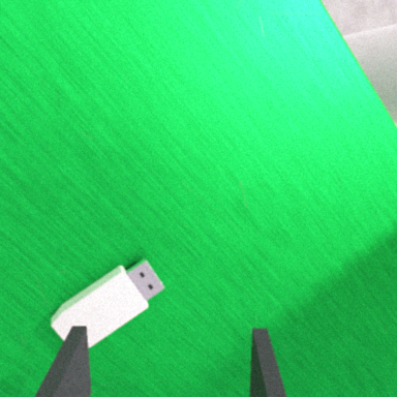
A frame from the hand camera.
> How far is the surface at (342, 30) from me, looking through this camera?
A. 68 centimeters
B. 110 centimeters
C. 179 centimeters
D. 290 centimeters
B. 110 centimeters
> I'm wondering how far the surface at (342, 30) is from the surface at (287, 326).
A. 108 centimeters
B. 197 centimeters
A. 108 centimeters
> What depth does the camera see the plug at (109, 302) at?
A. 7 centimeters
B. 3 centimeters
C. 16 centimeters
C. 16 centimeters
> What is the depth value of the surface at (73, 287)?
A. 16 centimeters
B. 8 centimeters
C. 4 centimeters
A. 16 centimeters
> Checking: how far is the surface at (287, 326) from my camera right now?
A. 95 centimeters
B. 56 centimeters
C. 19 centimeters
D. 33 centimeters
C. 19 centimeters
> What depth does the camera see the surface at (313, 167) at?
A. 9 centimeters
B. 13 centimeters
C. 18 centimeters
C. 18 centimeters
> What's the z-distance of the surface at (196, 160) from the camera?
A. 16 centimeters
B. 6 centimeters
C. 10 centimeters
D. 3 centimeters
A. 16 centimeters
